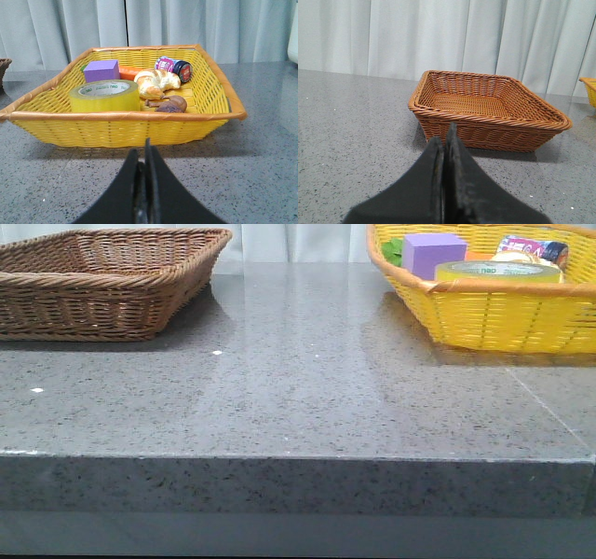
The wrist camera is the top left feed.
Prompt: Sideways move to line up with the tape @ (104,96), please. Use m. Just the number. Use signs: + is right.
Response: -0.053

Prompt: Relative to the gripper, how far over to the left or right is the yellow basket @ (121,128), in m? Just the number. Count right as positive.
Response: -0.025

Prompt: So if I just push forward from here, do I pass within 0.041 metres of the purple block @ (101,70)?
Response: no

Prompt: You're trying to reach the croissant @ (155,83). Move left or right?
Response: right

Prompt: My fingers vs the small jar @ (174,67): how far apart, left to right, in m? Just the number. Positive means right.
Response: +0.070

